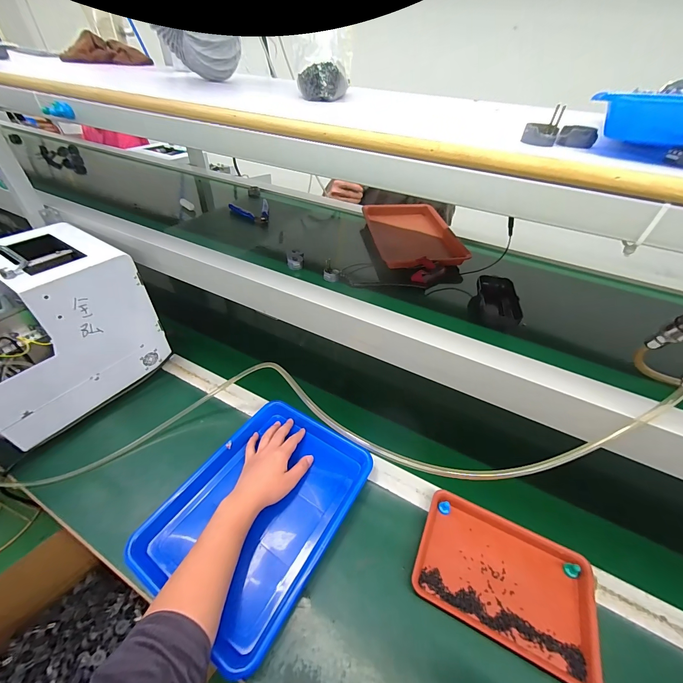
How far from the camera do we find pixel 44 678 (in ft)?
2.422

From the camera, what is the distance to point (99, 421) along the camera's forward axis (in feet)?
2.107

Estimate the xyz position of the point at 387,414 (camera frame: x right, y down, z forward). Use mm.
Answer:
(120, 190, 812)

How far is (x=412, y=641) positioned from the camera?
0.421m

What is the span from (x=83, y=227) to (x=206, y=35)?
0.425m

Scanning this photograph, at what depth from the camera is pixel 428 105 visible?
0.495 m

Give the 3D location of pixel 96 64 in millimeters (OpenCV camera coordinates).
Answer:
(-550, -621, 703)

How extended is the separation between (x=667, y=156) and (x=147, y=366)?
2.761ft

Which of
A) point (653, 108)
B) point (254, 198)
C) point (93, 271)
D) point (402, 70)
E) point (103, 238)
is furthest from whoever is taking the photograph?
point (402, 70)

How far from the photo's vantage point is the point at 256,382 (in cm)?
66.8

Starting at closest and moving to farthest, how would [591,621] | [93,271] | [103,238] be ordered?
[591,621] → [93,271] → [103,238]

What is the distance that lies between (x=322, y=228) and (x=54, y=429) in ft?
2.920

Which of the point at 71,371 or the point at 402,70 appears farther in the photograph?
the point at 402,70

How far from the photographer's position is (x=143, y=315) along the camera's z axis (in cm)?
64.0

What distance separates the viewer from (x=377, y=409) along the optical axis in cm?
82.4

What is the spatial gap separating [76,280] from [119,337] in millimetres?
141

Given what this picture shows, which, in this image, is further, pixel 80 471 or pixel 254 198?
pixel 254 198

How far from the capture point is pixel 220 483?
549 millimetres

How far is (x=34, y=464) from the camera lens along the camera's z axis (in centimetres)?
56.5

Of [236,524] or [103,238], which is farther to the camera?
[103,238]

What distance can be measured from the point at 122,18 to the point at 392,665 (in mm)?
1571

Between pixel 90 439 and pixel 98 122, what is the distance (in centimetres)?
56.8

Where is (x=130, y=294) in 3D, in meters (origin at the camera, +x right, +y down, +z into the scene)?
(-0.404, -0.089, 0.600)
